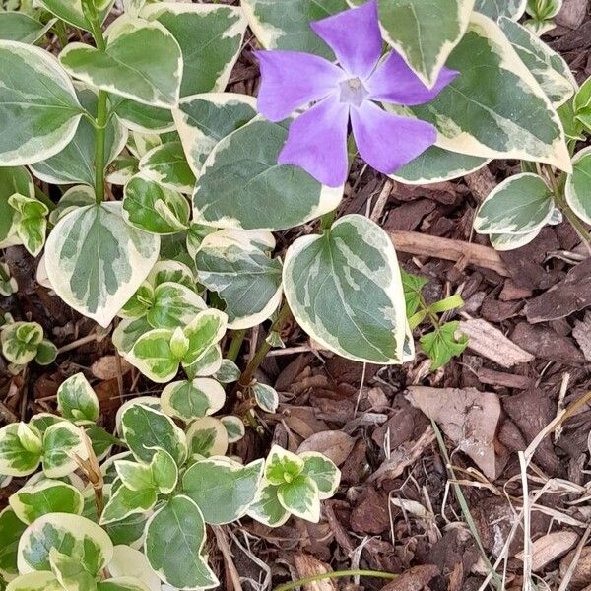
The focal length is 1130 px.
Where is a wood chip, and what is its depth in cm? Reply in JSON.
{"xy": [449, 250], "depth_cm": 34.6}
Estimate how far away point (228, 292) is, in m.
0.296
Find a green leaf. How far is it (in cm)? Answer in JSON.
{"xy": [494, 103], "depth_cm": 24.0}
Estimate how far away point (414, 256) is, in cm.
34.6
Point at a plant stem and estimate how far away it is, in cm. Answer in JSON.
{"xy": [263, 349], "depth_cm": 31.7}
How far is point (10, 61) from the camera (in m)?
0.269
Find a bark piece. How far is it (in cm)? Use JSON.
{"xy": [464, 420], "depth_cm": 33.4}
